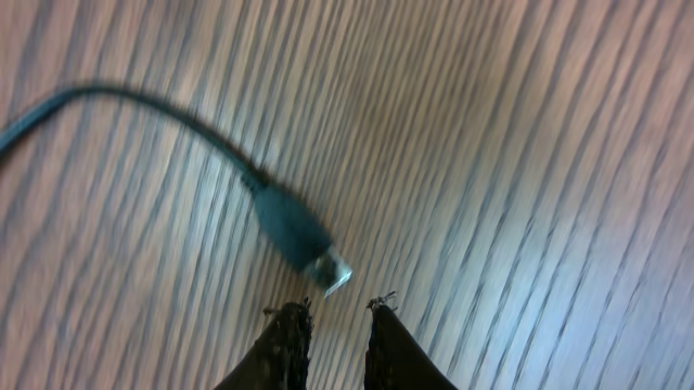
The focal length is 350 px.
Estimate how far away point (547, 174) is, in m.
0.121
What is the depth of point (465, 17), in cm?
11.5
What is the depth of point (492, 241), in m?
0.124
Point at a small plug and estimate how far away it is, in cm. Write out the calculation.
Pixel: (293, 228)
Endpoints: (259, 185), (338, 286)
Size in the image = √((338 − 259)² + (286 − 185)²) = 128 px
Real size ≈ 4.5 cm
Distance from the camera = focal length × real size ÷ size in the image = 350 × 4.5 ÷ 128 = 12.3 cm
